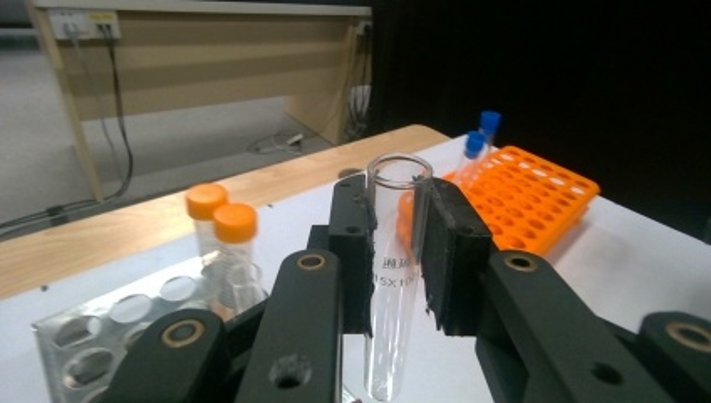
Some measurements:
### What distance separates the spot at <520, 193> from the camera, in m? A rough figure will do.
~0.39 metres

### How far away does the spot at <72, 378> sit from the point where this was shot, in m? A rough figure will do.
~0.16 metres

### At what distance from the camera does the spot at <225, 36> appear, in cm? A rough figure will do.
~140 centimetres

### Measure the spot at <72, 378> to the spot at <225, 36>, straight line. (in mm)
~1487 millimetres

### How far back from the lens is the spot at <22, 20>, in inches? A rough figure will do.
~113 inches

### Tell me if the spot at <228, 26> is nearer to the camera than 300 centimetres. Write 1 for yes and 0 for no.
1

